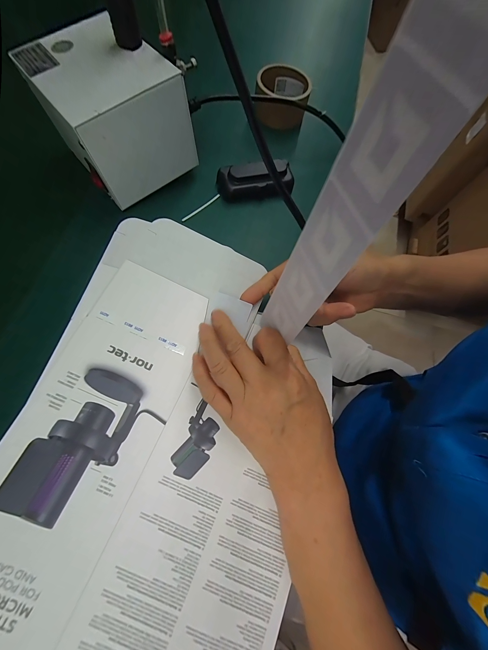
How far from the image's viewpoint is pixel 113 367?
0.707 feet

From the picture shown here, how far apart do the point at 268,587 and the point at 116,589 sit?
0.116m

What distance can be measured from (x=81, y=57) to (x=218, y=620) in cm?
54.0

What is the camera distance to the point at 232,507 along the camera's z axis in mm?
202

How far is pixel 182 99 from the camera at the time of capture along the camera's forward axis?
0.275 meters

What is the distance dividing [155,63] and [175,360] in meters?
0.311

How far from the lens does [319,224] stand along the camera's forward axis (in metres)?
0.133

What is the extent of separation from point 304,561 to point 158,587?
0.112 meters

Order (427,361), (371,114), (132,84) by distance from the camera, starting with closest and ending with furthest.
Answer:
(371,114)
(132,84)
(427,361)

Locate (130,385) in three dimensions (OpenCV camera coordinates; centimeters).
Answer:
(-10.3, 5.6, 21.5)

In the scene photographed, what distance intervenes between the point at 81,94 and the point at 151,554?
0.425 meters

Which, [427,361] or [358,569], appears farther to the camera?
[427,361]

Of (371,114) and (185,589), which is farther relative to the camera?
(185,589)

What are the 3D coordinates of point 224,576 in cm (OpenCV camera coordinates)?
(-1.6, 20.0, 18.5)

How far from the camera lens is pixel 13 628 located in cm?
15.2

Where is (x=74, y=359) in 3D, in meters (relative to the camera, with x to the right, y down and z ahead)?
(-0.152, 0.032, 0.210)

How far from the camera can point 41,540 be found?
0.555 feet

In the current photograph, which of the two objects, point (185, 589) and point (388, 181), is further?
point (185, 589)

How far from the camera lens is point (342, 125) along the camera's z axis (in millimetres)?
598

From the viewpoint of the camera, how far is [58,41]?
275 millimetres

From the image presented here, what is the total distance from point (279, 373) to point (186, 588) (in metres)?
0.180

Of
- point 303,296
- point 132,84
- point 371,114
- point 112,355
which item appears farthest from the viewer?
point 132,84

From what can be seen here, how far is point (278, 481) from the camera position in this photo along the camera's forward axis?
0.622ft
